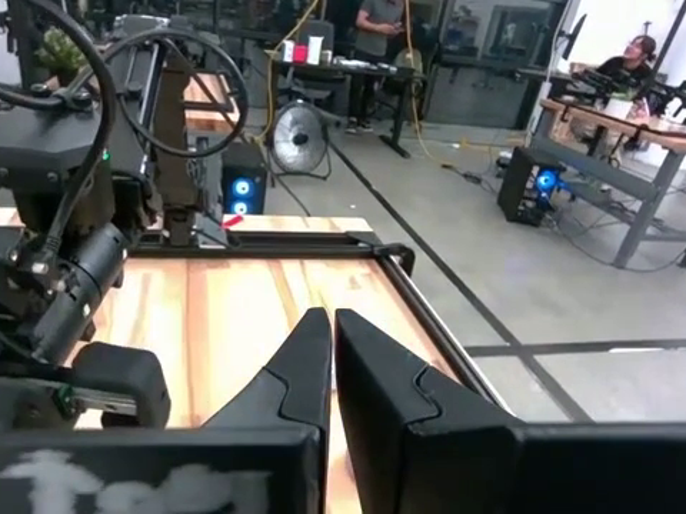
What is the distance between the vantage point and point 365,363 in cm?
8.0

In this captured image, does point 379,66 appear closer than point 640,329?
No

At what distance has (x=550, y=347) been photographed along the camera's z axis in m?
2.234

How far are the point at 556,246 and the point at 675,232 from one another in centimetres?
75.2

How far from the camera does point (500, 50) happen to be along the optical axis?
16.279ft

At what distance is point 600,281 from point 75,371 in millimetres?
3172

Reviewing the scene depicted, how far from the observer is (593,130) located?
352.3 cm

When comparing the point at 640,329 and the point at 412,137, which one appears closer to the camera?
the point at 640,329

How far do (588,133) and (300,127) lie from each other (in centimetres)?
211.8

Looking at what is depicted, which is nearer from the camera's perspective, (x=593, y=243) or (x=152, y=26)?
(x=152, y=26)

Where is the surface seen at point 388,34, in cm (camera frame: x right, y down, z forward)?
(43.2, -218.8, 462.6)

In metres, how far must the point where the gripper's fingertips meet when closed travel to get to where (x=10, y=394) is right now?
0.189

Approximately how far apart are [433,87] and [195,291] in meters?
5.037

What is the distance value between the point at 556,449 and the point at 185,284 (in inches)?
28.57

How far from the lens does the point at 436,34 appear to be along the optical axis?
4922 mm

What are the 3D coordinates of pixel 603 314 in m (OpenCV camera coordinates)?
(1.357, 0.304, 2.581)

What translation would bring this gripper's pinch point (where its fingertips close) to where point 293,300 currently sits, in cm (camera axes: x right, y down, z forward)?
(-7.8, 5.1, 62.2)

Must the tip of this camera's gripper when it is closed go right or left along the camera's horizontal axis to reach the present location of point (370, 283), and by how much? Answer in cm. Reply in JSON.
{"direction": "right", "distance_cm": 4.7}

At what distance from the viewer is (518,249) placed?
313.7cm

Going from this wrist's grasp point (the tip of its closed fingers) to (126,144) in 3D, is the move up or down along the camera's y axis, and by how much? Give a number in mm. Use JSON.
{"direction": "up", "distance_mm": 107}

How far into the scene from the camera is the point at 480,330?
224.5 centimetres

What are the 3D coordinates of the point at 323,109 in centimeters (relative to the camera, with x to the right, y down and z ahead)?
(-20.4, -148.6, 467.8)

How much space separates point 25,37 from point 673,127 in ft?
11.969

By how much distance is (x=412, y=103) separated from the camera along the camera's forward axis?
16.552 ft

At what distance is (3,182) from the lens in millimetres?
236

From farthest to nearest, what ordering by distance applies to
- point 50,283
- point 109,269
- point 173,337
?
point 173,337
point 109,269
point 50,283

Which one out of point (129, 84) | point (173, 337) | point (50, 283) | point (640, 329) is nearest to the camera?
point (50, 283)
